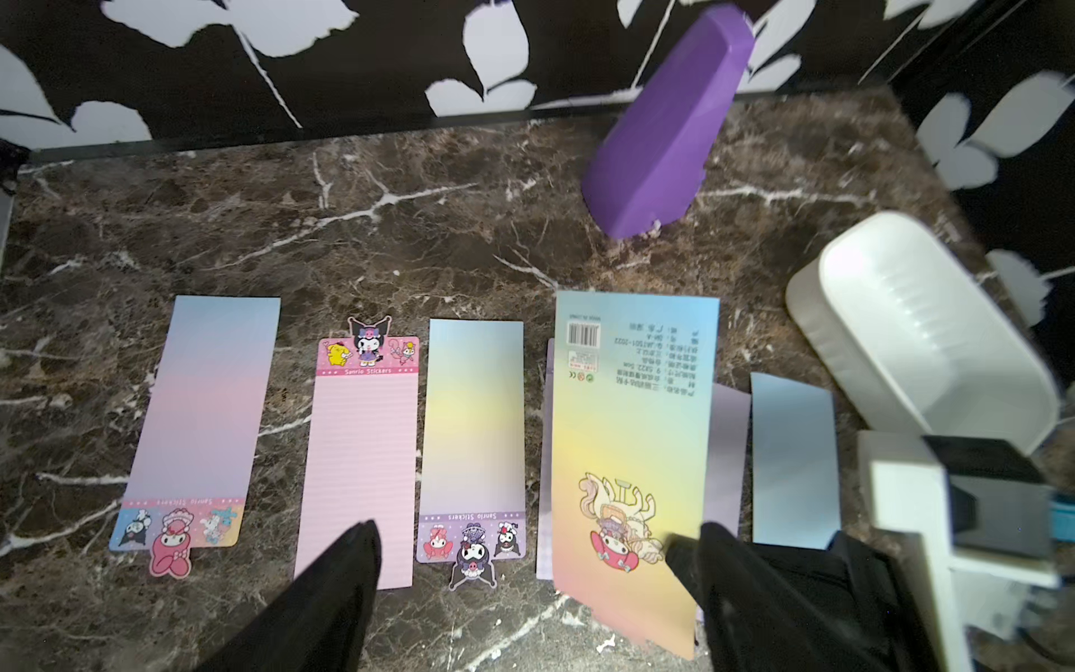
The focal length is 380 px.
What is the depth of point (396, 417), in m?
0.35
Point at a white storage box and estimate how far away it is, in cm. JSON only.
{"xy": [907, 333], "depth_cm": 45.1}
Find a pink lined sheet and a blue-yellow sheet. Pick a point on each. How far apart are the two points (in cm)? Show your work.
Pink lined sheet: pixel (360, 466), depth ≈ 33.9 cm
Blue-yellow sheet: pixel (475, 420), depth ≈ 36.3 cm
Difference across the image ≈ 10.5 cm
Depth difference = 36.3 - 33.9 = 2.4 cm
Distance = sqrt(difference across the image^2 + depth difference^2) = sqrt(10.5^2 + 2.4^2) = 10.8 cm
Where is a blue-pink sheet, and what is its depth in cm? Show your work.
Pixel: (202, 406)
Edges: (145, 418), (255, 448)
Size in pixels = sqrt((255 - 145)^2 + (448 - 418)^2) = 114 px
Real size ≈ 9.8 cm
Depth = focal length * real size / size in pixels = 380 * 9.8 / 114 = 32.7 cm
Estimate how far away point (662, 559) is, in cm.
22.1
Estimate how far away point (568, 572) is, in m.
0.26
